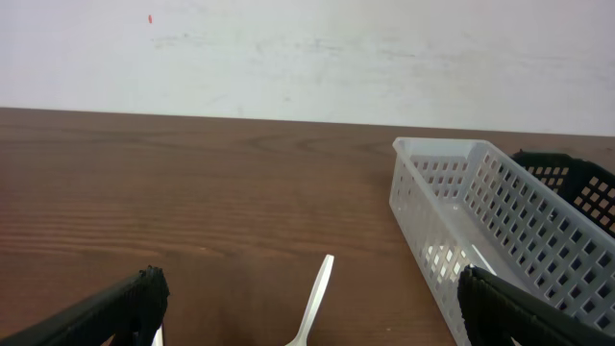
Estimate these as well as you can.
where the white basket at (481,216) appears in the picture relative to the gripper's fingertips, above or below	above
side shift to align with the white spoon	0.1 in left
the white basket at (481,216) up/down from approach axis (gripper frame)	5.7 in down
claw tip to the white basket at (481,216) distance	14.2 in
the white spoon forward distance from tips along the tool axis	4.3 in
